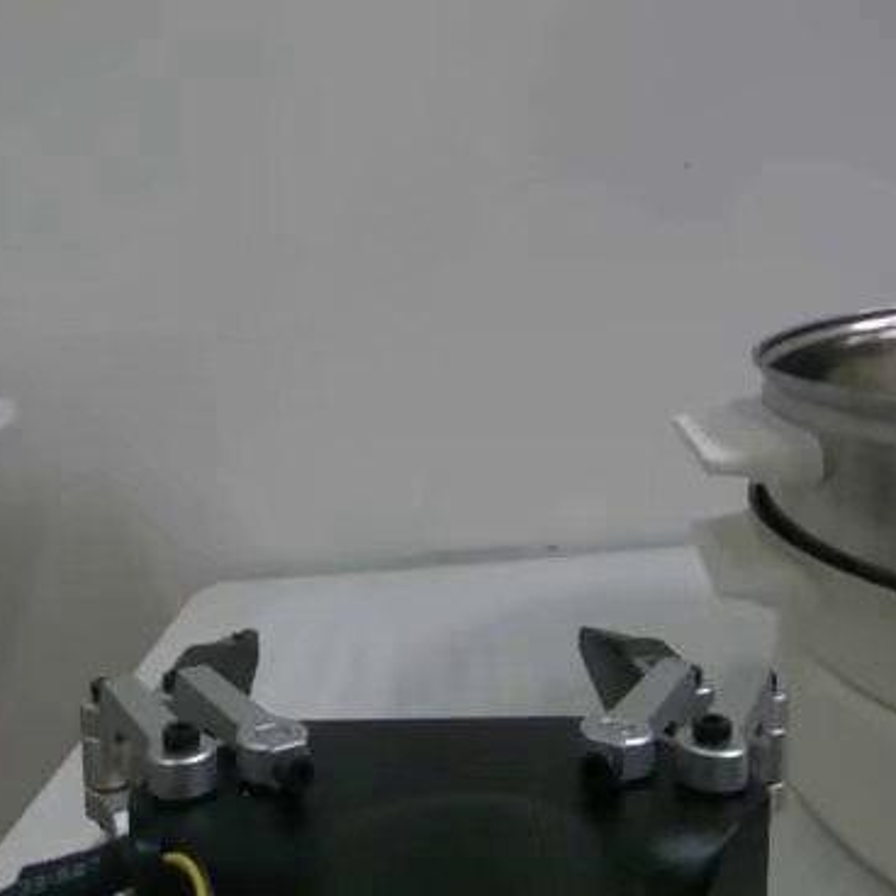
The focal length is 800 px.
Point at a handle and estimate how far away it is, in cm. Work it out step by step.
Position in the image: (753, 446)
Opposite edges: (685, 440), (816, 440)
Span in the image = 816 - 685 = 131 px
True span ≈ 5.4 cm
Distance = focal length * true span / span in the image = 800 * 5.4 / 131 = 33.0 cm
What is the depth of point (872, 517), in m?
0.29
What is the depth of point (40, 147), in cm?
71.3
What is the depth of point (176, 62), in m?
0.68
